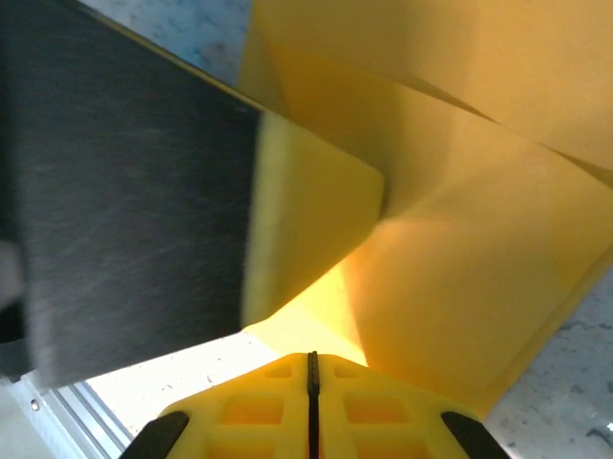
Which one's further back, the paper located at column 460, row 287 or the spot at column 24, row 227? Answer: The paper located at column 460, row 287.
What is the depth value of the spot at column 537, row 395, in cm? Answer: That's 7.8cm.
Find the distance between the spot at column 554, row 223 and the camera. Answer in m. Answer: The depth is 0.069m.
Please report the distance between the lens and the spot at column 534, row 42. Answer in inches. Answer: About 2.5in.
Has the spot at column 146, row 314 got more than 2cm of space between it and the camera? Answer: yes
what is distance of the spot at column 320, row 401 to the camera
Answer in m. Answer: Estimated at 0.066m.
